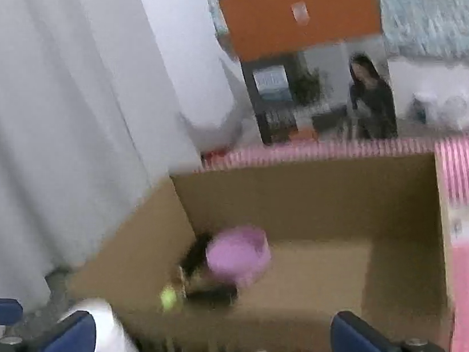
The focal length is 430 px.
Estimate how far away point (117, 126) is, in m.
1.677
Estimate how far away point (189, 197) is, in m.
0.557
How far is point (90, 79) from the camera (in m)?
1.548
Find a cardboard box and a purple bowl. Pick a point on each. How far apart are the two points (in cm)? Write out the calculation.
Cardboard box: pixel (360, 238), depth ≈ 49.3 cm
Purple bowl: pixel (239, 251), depth ≈ 53.5 cm
Offset in the image plane ≈ 14.4 cm
Depth offset = 53.5 - 49.3 = 4.2 cm
Distance = sqrt(offset in the image plane^2 + depth offset^2) = sqrt(14.4^2 + 4.2^2) = 15.0 cm
